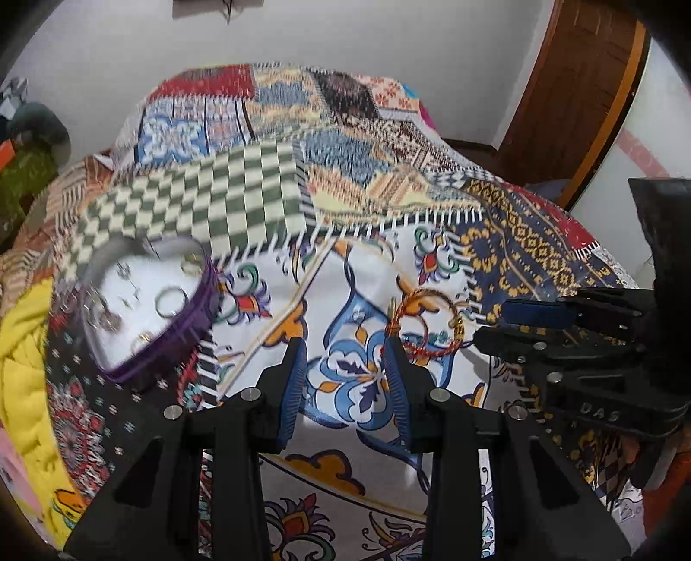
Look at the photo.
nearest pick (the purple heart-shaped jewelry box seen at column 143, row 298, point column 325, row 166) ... The purple heart-shaped jewelry box seen at column 143, row 298
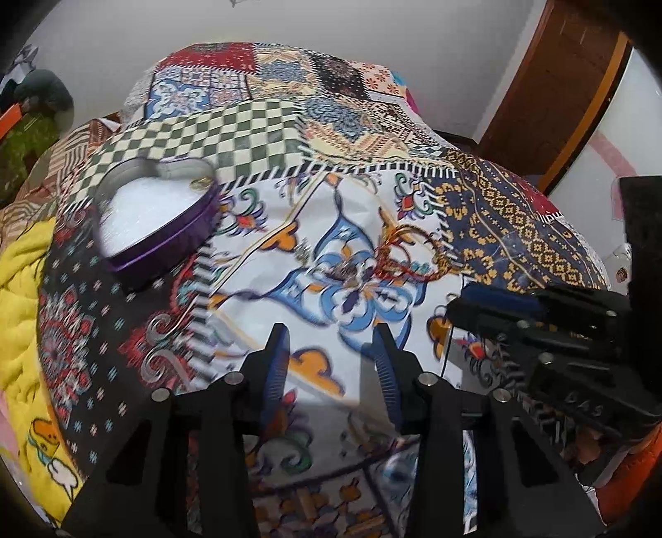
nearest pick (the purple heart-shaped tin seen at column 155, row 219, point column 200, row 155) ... The purple heart-shaped tin seen at column 155, row 219
